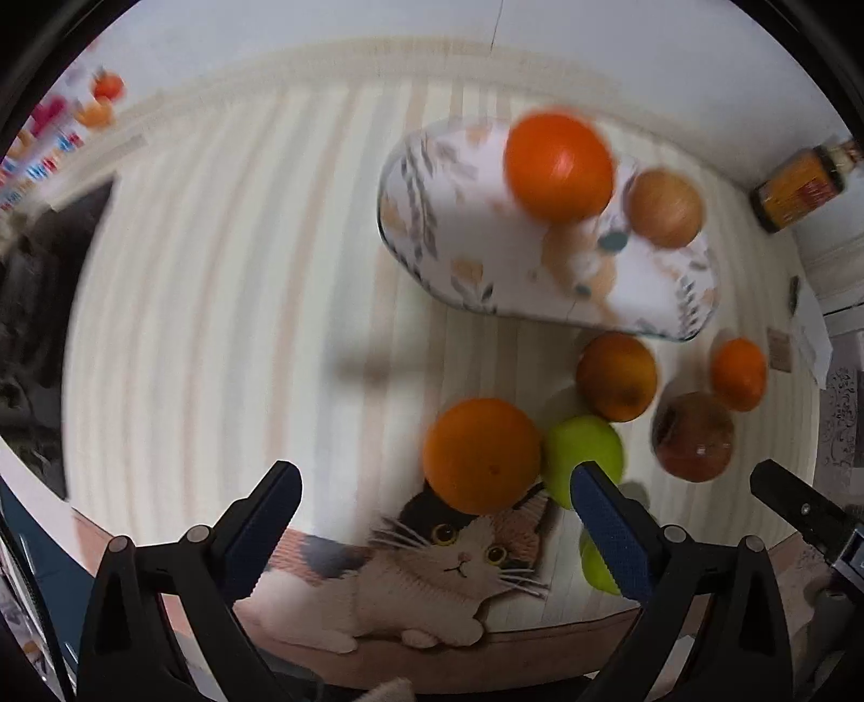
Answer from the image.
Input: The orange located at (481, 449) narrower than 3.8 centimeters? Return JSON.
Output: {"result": false}
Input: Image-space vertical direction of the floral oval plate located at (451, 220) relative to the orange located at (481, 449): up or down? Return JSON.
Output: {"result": "up"}
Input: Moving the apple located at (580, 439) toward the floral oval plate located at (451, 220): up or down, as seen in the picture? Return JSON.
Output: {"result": "up"}
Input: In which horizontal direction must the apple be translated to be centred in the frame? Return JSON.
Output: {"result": "left"}
